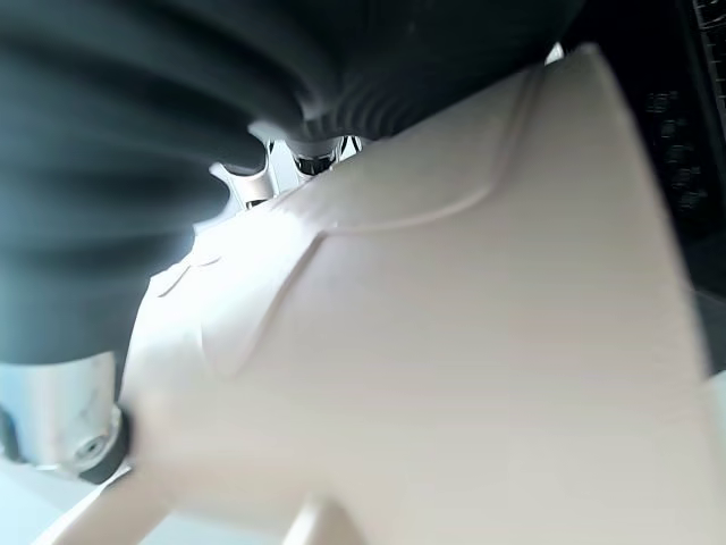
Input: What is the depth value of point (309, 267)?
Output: 3.3 in
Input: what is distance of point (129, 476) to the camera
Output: 4.7 in
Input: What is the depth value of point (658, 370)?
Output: 2.0 in
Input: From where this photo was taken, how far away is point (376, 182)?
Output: 3.3 in
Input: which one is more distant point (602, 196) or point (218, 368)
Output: point (218, 368)
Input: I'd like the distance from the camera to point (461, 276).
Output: 2.6 in
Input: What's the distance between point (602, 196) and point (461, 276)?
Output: 1.1 in
